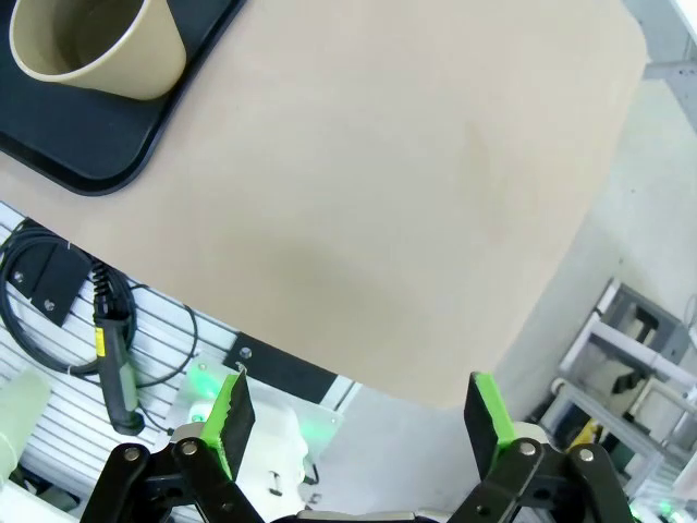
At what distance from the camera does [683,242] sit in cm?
161.2

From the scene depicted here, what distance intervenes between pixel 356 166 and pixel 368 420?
1.286 metres

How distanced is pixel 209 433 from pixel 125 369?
43.9 centimetres

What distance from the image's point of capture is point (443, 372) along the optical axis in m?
0.422

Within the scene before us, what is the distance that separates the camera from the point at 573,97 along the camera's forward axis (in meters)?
0.366

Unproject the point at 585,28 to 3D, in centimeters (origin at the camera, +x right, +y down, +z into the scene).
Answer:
(28.2, -29.5, 34.5)

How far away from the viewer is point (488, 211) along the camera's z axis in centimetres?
38.0

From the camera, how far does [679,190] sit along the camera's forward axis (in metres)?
1.502

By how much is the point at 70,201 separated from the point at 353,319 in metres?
0.291

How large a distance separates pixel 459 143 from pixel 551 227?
5.96 inches

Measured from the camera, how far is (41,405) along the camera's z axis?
434 mm

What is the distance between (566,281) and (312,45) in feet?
4.893

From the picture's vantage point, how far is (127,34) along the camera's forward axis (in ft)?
0.450

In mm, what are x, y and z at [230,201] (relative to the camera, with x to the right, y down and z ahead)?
(-102, -63, 322)

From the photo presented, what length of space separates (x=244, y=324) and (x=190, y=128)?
0.600 ft

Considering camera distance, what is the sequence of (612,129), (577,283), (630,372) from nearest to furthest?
1. (612,129)
2. (577,283)
3. (630,372)

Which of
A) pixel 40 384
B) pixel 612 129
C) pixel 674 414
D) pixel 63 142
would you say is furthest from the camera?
pixel 674 414

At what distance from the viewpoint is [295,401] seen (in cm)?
54.2

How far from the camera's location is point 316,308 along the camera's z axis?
0.367 m

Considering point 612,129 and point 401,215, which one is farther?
point 612,129

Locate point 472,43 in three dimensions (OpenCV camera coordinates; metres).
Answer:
(0.119, -0.227, 0.326)

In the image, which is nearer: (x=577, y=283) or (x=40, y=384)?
(x=40, y=384)

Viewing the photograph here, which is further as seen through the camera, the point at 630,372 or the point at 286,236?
the point at 630,372
